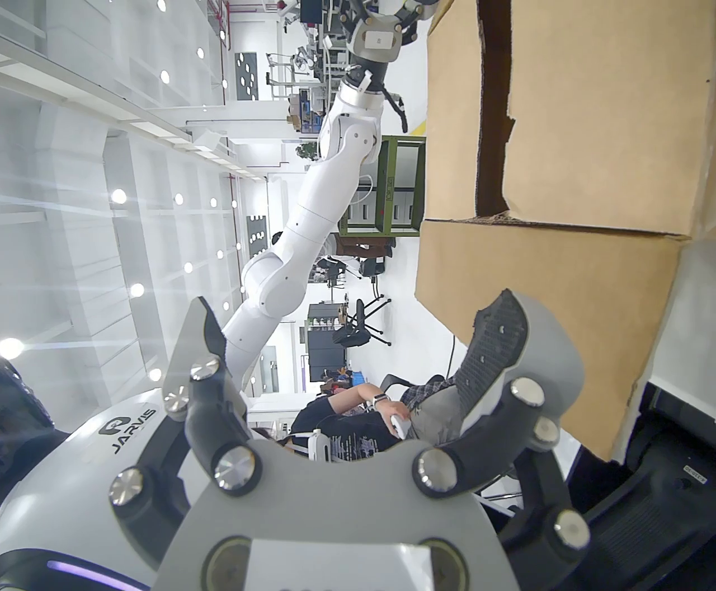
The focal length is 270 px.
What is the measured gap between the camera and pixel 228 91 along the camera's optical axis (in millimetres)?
5544

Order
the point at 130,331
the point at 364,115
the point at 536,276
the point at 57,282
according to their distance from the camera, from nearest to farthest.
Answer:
the point at 536,276
the point at 364,115
the point at 57,282
the point at 130,331

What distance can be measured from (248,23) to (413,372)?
7334 millimetres

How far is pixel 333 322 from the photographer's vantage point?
16.332 feet

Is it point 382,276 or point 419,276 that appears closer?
point 419,276

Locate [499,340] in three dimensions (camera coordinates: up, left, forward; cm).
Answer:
(-1.7, -4.6, 8.1)

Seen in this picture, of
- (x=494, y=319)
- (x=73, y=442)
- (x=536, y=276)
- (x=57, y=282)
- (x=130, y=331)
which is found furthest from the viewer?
(x=130, y=331)

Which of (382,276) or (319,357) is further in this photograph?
(319,357)

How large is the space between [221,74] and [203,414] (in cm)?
761.3

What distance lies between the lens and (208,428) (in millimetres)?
63

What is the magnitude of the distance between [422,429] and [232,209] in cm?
719.6

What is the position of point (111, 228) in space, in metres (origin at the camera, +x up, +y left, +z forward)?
(0.940, 3.816, 4.055)

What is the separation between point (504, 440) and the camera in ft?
0.206

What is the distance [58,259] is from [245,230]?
3.881 metres

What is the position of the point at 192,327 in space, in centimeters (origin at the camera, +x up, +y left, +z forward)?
(-1.5, 5.8, 9.6)

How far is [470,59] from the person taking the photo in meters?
0.247

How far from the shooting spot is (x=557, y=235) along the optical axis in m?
0.157

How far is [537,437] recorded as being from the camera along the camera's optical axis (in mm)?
68

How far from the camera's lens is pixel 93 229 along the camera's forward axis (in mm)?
3792

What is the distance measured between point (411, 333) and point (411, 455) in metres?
2.655

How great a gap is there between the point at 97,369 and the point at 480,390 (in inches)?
219.34

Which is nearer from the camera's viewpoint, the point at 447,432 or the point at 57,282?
the point at 447,432

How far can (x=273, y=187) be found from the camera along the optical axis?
649.1 cm
